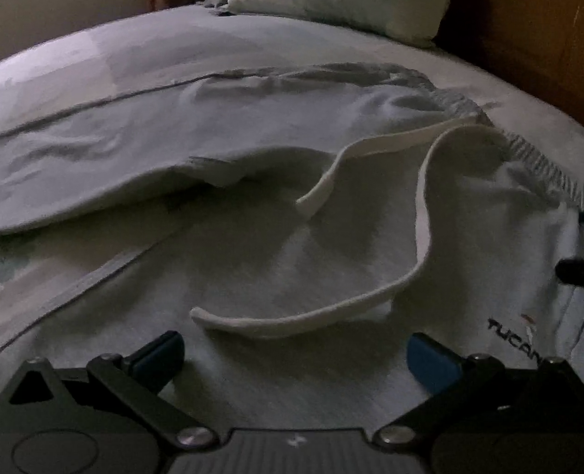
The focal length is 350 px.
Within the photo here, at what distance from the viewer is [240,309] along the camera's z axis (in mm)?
163

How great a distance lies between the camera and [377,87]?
384 mm

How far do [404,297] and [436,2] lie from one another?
2.353 feet

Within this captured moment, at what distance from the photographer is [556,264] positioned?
19.8 centimetres

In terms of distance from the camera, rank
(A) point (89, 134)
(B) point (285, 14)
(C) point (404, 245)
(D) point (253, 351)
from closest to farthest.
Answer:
(D) point (253, 351) → (C) point (404, 245) → (A) point (89, 134) → (B) point (285, 14)

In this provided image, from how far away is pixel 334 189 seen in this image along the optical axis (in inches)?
8.65

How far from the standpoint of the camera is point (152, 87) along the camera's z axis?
1.175 feet

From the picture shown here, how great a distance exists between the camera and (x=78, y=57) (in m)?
0.55

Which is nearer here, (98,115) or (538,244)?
(538,244)

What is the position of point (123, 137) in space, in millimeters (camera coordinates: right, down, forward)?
(-155, -94, 283)

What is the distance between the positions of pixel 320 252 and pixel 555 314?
0.516ft

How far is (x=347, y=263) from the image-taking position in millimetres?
186

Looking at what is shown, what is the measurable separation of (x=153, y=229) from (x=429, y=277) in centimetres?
16.3

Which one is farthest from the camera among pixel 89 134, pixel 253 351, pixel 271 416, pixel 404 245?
pixel 89 134

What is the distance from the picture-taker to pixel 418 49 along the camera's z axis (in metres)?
0.62

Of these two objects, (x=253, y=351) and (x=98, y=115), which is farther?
(x=98, y=115)

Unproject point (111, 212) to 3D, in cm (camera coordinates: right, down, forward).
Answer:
(-12.0, -1.7, 20.8)

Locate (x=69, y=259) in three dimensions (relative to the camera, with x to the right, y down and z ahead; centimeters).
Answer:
(-13.7, 1.2, 18.0)

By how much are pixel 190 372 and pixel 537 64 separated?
832 mm

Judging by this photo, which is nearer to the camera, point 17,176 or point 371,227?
point 371,227

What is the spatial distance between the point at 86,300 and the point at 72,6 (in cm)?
229.9

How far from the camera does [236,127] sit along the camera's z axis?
291mm

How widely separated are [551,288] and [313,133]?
0.731 ft
